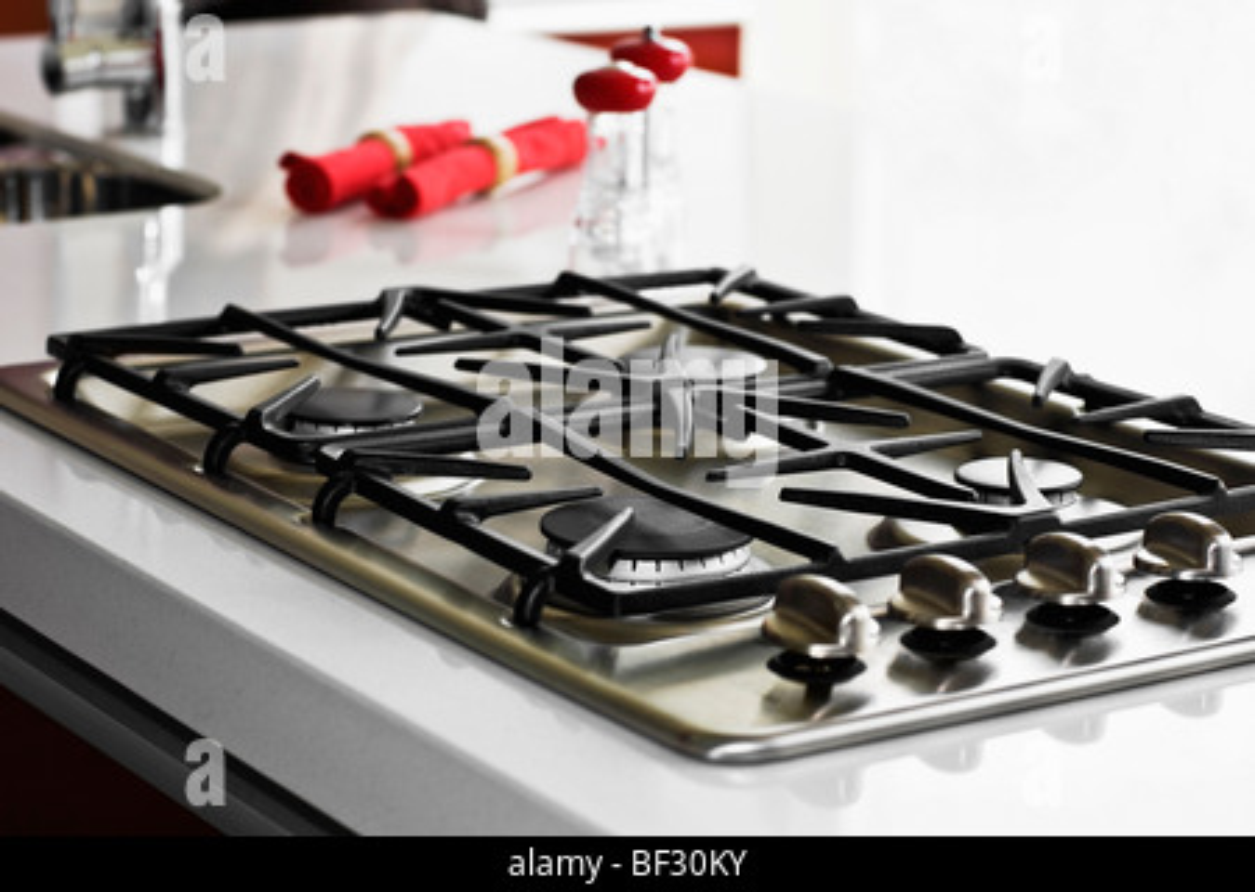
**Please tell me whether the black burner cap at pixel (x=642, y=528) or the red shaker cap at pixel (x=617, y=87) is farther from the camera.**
red shaker cap

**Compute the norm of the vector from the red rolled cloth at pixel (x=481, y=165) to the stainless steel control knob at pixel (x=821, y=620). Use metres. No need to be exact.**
1.1

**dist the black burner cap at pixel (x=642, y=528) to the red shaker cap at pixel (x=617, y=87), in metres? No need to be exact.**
0.7

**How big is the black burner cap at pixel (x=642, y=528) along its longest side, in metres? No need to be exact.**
0.1

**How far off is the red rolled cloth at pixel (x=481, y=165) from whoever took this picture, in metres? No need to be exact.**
2.5

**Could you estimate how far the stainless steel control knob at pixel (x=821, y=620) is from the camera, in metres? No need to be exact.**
1.4

